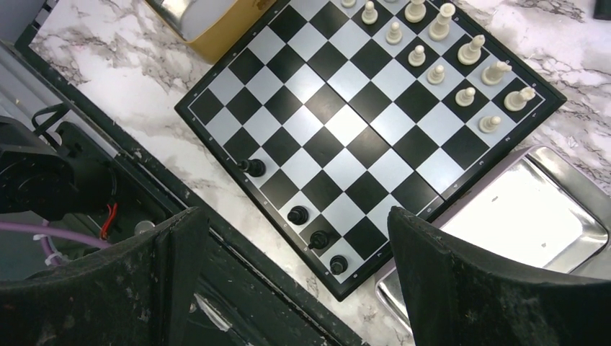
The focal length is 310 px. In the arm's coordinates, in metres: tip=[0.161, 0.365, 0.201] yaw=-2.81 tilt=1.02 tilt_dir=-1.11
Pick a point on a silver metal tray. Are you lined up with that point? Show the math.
Silver metal tray: pixel (531, 214)
Going straight down, the gripper lands at: (336, 215)
Gap right in the picture: about 0.181 m
Gap up in the picture: about 0.000 m
Picture right, in the arm's axes = (cos(yaw), sin(yaw)) = (cos(-2.81), sin(-2.81)) = (-0.946, -0.326)
Picture up, in the arm's axes = (-sin(yaw), cos(yaw)) = (0.326, -0.946)
Move = gap right * picture right + gap up * picture up = 0.181 * (-0.946, -0.326) + 0.000 * (0.326, -0.946) = (-0.171, -0.059) m
Goal = tip + move = (0.161, 0.365) + (-0.171, -0.059) = (-0.010, 0.306) m
Distance to move = sqrt((-0.171)^2 + (-0.059)^2) = 0.181 m
Lined up (within 0.02 m)? 0.181 >= 0.02, so no
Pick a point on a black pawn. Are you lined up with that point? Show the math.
Black pawn: pixel (251, 166)
Going straight down, the gripper lands at: (336, 215)
Gap right in the picture: about -0.078 m
Gap up in the picture: about 0.048 m
Picture right, in the arm's axes = (cos(yaw), sin(yaw)) = (cos(-2.81), sin(-2.81)) = (-0.946, -0.326)
Picture up, in the arm's axes = (-sin(yaw), cos(yaw)) = (0.326, -0.946)
Move = gap right * picture right + gap up * picture up = -0.078 * (-0.946, -0.326) + 0.048 * (0.326, -0.946) = (0.089, -0.020) m
Goal = tip + move = (0.161, 0.365) + (0.089, -0.020) = (0.250, 0.345) m
Distance to move = sqrt(0.089^2 + (-0.020)^2) = 0.091 m
Lined up (within 0.02 m)? 0.091 >= 0.02, so no
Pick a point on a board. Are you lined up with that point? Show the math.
Board: pixel (315, 102)
Going straight down, the gripper lands at: (336, 215)
Gap right in the picture: about -0.019 m
Gap up in the picture: about 0.116 m
Picture right, in the arm's axes = (cos(yaw), sin(yaw)) = (cos(-2.81), sin(-2.81)) = (-0.946, -0.326)
Picture up, in the arm's axes = (-sin(yaw), cos(yaw)) = (0.326, -0.946)
Move = gap right * picture right + gap up * picture up = -0.019 * (-0.946, -0.326) + 0.116 * (0.326, -0.946) = (0.056, -0.104) m
Goal = tip + move = (0.161, 0.365) + (0.056, -0.104) = (0.217, 0.261) m
Distance to move = sqrt(0.056^2 + (-0.104)^2) = 0.118 m
Lined up (within 0.02 m)? 0.118 >= 0.02, so no
